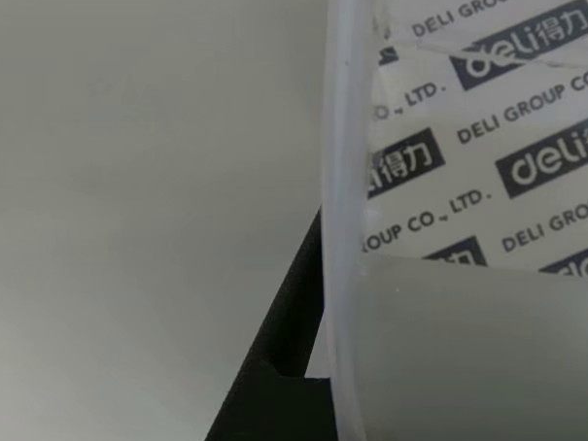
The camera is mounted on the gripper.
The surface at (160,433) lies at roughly 7.4 in from the camera.
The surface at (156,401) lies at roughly 7.3 in from the camera.
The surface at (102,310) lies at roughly 7.0 in from the camera.
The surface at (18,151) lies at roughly 6.6 in from the camera.
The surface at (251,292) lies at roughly 6.7 in from the camera.
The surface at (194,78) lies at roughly 6.1 in from the camera.
